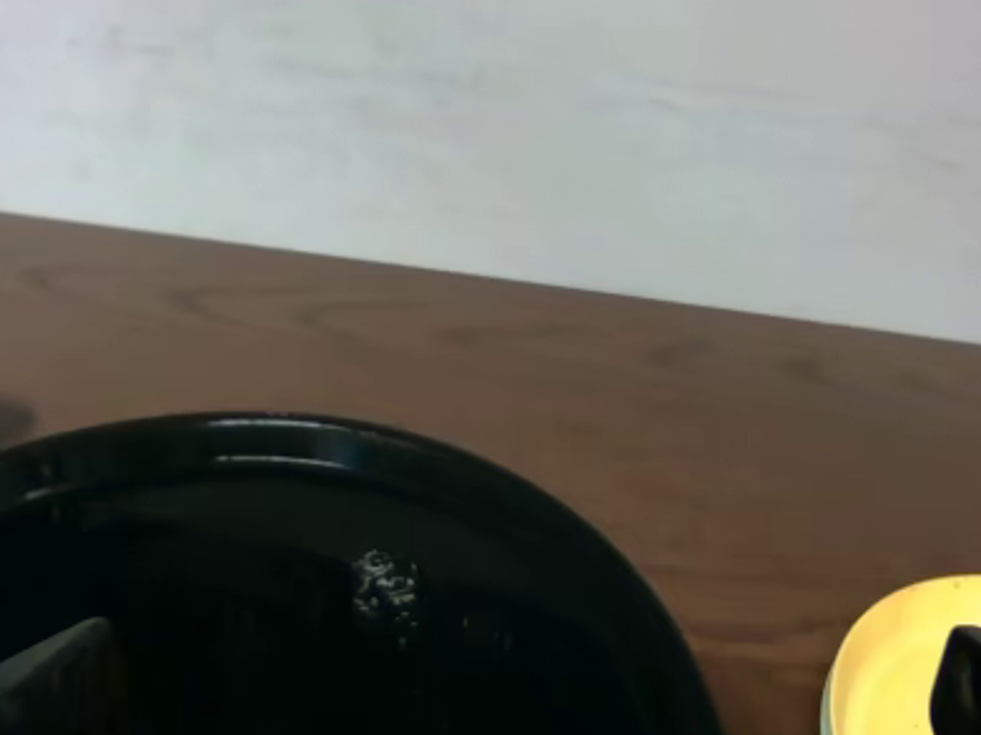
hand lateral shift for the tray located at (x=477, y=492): 2.2 centimeters to the left
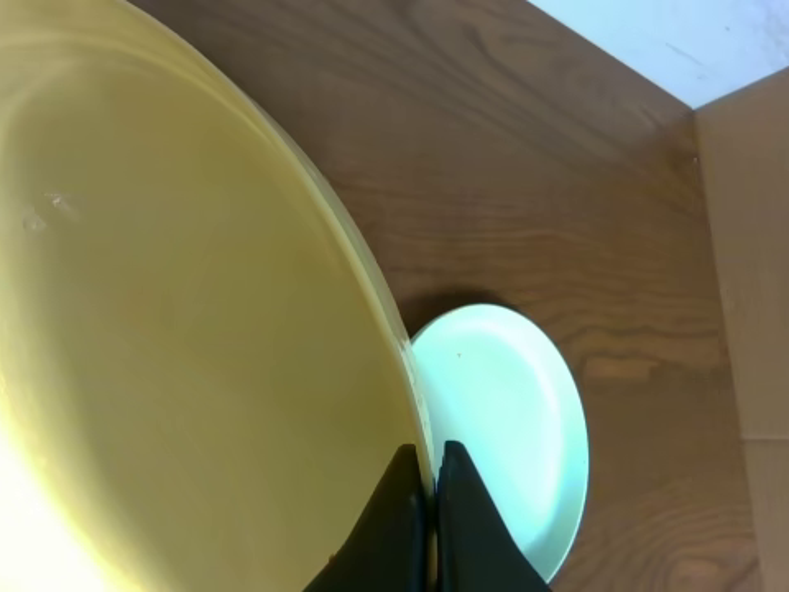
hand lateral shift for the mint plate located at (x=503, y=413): 5.4 centimeters to the right
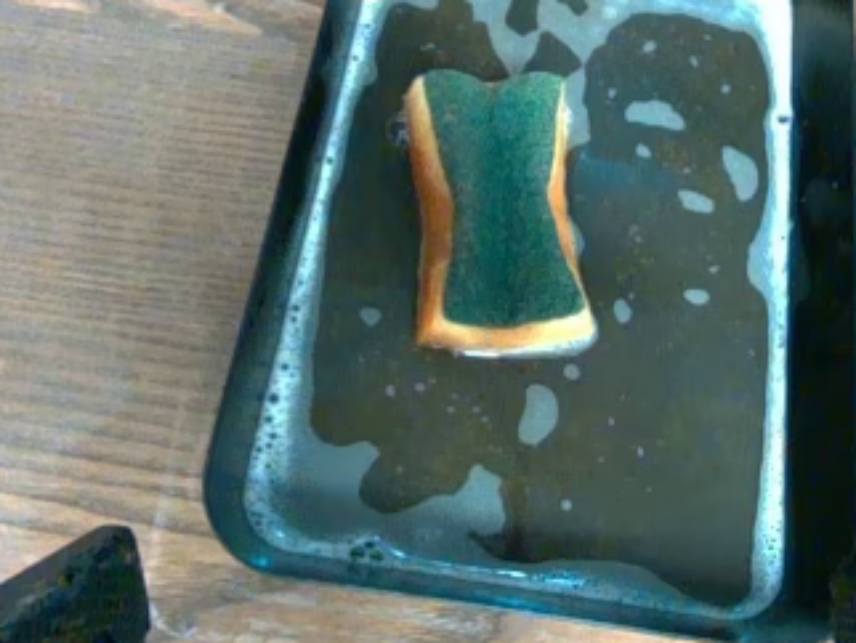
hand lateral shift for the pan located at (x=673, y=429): 6.0 centimeters to the right
